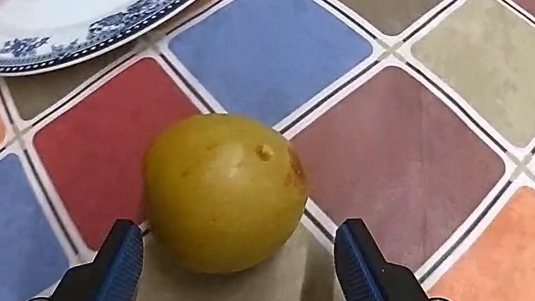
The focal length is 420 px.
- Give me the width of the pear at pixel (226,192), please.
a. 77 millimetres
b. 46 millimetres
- b
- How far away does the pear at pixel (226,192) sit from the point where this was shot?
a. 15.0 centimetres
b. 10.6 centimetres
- b
